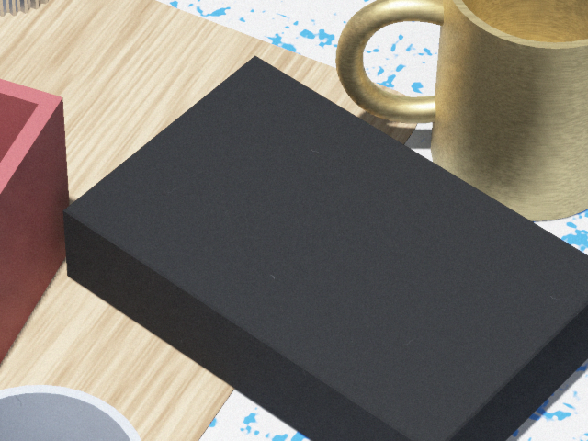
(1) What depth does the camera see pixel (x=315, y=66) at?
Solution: 102.3 cm
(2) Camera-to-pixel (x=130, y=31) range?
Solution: 103.4 cm
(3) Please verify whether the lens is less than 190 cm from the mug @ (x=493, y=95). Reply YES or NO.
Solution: YES
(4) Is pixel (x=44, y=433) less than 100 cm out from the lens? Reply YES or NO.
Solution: YES
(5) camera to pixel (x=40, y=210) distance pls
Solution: 91.5 cm
